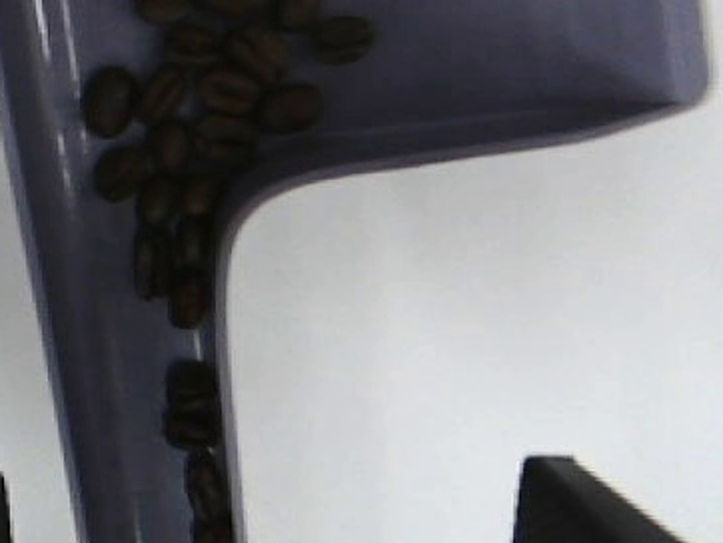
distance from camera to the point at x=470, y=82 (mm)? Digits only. 205
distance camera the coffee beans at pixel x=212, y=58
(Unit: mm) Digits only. 192
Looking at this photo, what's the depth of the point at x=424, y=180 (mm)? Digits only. 208
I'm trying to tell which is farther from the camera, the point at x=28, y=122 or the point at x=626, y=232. point at x=626, y=232
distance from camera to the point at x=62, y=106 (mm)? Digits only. 187
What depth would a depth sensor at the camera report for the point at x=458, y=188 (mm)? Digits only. 211
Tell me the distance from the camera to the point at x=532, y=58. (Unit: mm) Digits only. 206
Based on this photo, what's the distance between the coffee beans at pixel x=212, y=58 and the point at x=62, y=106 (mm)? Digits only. 31
